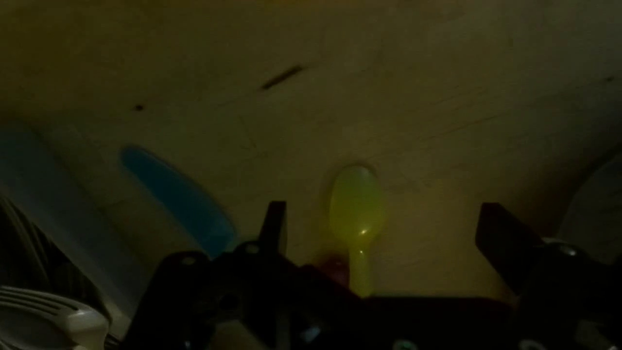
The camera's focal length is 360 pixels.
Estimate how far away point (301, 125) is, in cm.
17.7
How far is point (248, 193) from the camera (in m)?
0.195
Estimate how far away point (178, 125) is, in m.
0.170
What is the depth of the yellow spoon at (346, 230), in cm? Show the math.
Physical span ≈ 3.1 cm
Opposite edges: (328, 229), (379, 232)
Span in pixels = √((379 - 328)² + (232 - 229)²) = 51 px
Distance from the camera = focal length · physical span / span in pixels = 360 · 3.1 / 51 = 21.9 cm
